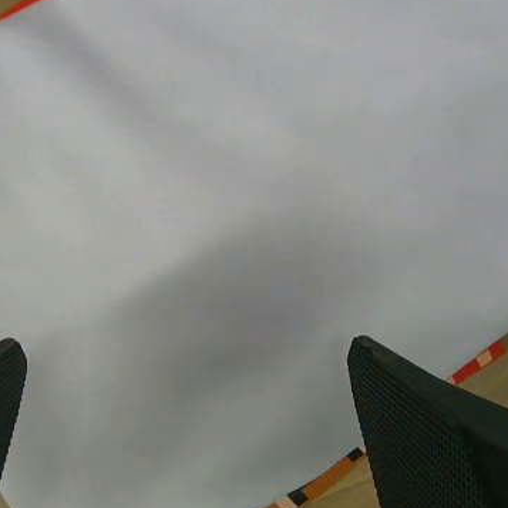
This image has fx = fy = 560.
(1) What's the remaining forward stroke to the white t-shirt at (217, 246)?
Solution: approx. 45 millimeters
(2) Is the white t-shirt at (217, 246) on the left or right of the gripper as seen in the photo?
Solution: right
